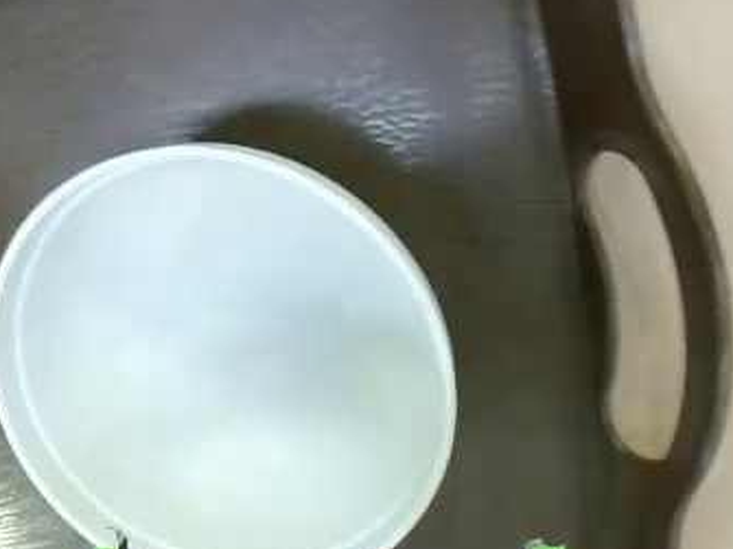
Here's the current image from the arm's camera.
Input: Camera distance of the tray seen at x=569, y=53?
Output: 19.0 centimeters.
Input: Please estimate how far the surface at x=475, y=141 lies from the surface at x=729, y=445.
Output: 12.1 centimeters.
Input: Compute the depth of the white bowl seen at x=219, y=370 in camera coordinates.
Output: 23.0 centimeters.
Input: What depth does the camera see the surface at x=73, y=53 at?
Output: 21.3 centimeters.
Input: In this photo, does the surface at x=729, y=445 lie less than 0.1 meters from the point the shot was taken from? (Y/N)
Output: N.
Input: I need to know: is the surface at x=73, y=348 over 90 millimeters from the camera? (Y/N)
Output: Y.
